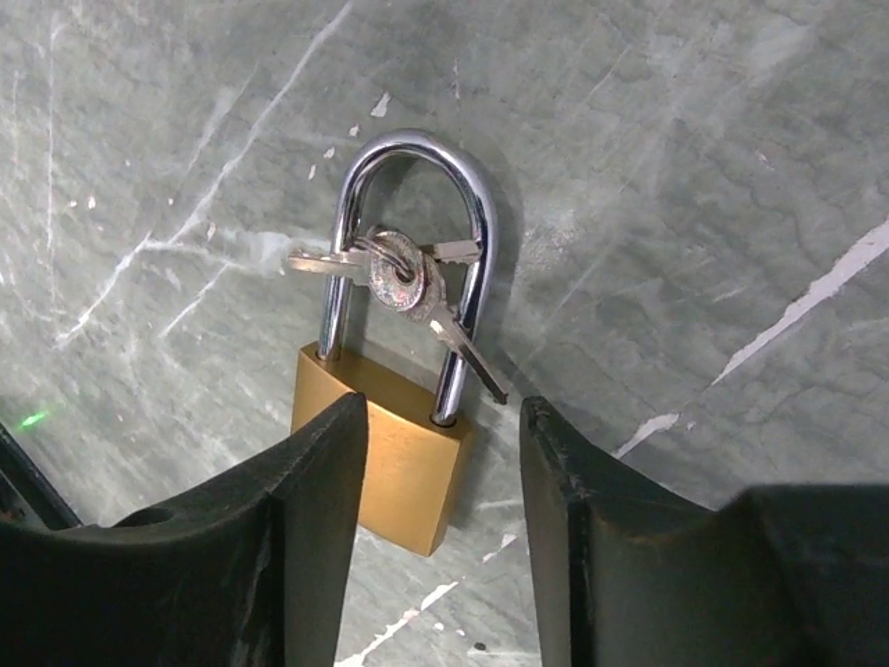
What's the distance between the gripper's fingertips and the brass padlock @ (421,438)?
16 mm
